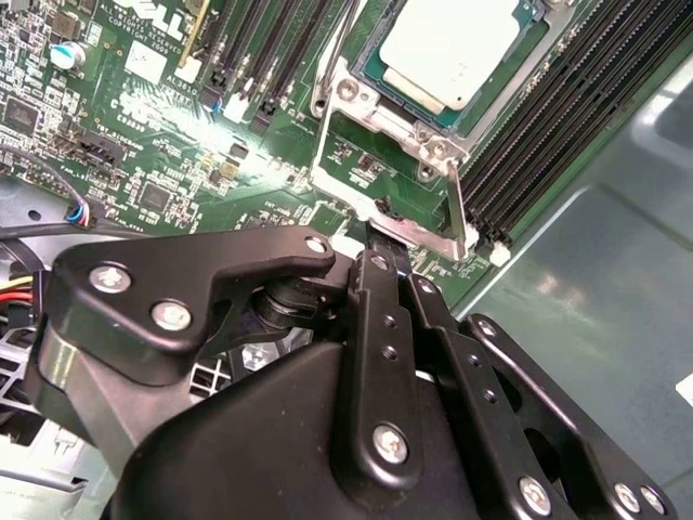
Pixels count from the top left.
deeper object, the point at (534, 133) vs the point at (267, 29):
the point at (534, 133)
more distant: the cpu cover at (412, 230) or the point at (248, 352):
the point at (248, 352)
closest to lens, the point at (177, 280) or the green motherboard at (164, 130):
the point at (177, 280)
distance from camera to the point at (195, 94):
172 mm
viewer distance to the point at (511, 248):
219 mm
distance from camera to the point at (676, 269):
145 mm
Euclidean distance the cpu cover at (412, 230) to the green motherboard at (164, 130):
111 mm
